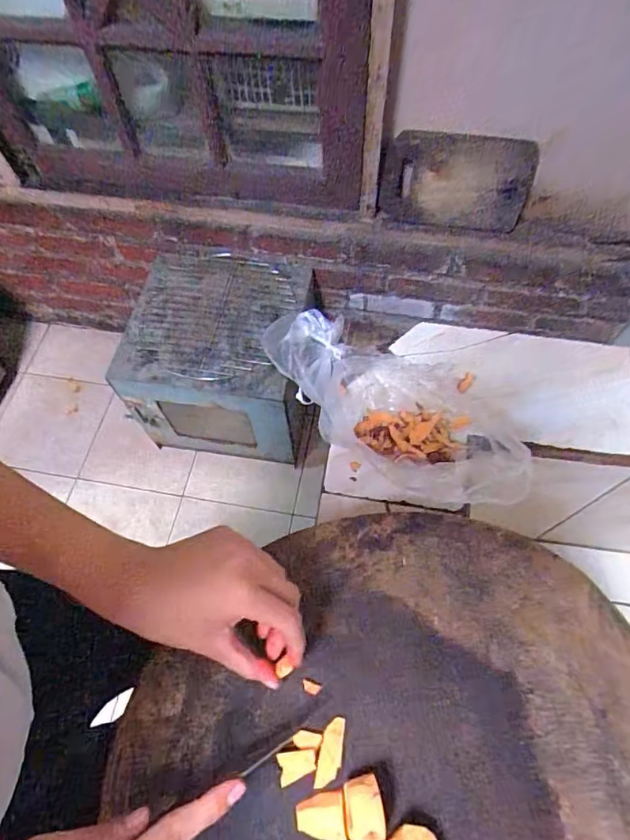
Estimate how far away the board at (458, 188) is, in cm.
100.6
